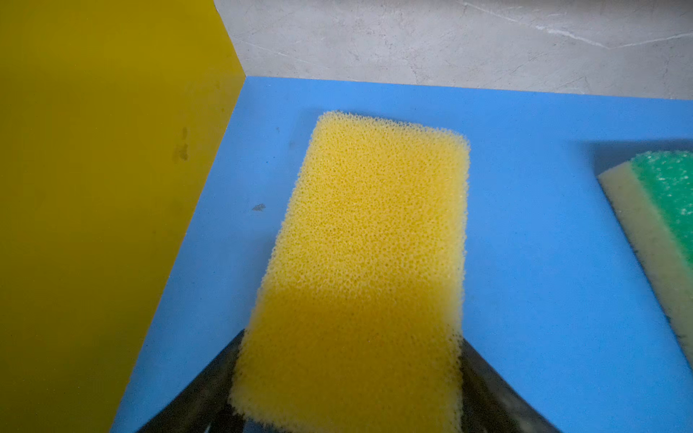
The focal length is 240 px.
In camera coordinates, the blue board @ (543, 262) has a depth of 11 cm.
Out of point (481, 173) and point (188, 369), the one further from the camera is point (481, 173).
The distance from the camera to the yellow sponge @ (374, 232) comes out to 9 cm.
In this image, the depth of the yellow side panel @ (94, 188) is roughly 8 cm.
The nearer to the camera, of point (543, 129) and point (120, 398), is point (120, 398).
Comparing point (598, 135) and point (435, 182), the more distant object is point (598, 135).
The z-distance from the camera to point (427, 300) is 8 cm.
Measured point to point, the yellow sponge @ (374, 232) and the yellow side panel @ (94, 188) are 9 cm apart.
